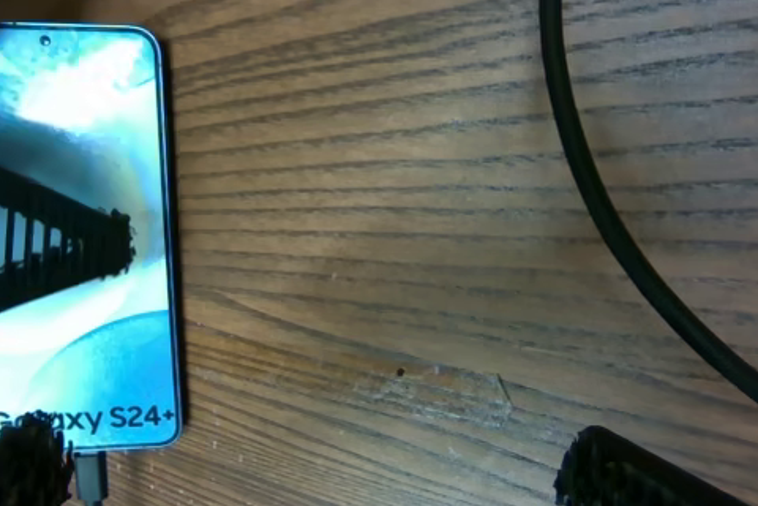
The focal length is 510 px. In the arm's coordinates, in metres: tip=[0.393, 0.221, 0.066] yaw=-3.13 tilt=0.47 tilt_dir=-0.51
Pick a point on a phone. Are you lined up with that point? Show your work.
Phone: pixel (45, 89)
Going straight down, the gripper lands at: (421, 331)
Offset right in the image: about -0.128 m
Offset up in the image: about 0.075 m
Image right, in the arm's axes = (cos(yaw), sin(yaw)) = (cos(-3.13), sin(-3.13)) = (-1.000, -0.012)
Image up, in the arm's axes = (-sin(yaw), cos(yaw)) = (0.012, -1.000)
Move = offset right * image right + offset up * image up = -0.128 * (-1.000, -0.012) + 0.075 * (0.012, -1.000) = (0.129, -0.073) m
New position = tip + move = (0.393, 0.221) + (0.129, -0.073) = (0.522, 0.148) m
Distance to move = sqrt(0.129^2 + (-0.073)^2) = 0.148 m
Lined up (within 0.02 m)? 0.148 >= 0.02, so no
